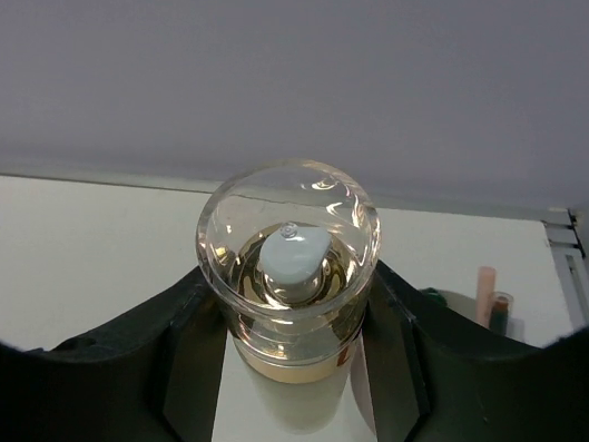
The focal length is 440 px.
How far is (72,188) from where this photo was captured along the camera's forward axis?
23.35 inches

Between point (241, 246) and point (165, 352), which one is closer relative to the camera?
point (165, 352)

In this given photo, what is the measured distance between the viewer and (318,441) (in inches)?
15.45

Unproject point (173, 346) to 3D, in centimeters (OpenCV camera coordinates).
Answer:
(-2.2, 2.3, 8.2)

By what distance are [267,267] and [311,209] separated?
0.069 ft

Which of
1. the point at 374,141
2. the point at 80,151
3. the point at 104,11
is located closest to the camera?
the point at 104,11

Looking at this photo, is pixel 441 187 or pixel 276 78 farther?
pixel 441 187

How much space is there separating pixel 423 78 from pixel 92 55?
0.363m

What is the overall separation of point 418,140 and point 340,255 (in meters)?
0.433

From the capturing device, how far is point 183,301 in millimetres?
100

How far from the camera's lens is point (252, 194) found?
0.116m

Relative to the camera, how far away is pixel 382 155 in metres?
0.538

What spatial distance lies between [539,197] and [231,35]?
42.6 cm

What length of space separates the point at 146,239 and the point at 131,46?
224mm

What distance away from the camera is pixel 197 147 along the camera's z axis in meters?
0.573

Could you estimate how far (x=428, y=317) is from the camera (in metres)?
0.088

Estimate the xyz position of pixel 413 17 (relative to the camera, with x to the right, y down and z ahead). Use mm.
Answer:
(111, -189, 397)

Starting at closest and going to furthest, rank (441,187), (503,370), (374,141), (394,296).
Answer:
(503,370) < (394,296) < (374,141) < (441,187)

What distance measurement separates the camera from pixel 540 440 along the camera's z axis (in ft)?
0.143

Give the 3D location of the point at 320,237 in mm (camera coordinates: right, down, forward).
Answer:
(6, 4, 109)

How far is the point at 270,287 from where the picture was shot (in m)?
0.108

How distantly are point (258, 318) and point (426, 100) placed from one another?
421 millimetres

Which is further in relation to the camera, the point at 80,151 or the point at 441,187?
the point at 80,151
